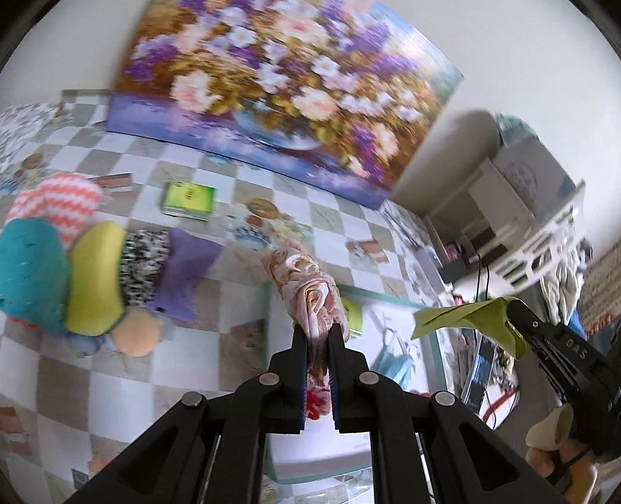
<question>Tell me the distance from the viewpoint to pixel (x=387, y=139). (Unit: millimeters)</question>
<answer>446 mm.</answer>
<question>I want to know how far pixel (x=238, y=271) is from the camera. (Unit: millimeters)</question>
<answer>292 mm.</answer>
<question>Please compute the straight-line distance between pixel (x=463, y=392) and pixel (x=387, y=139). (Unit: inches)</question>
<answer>20.4 in.</answer>
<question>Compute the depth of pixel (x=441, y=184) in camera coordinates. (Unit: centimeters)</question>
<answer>63.2 cm.</answer>
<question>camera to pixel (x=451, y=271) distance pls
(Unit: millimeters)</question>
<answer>478 mm.</answer>
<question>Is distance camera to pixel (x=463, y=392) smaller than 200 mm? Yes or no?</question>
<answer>No.</answer>
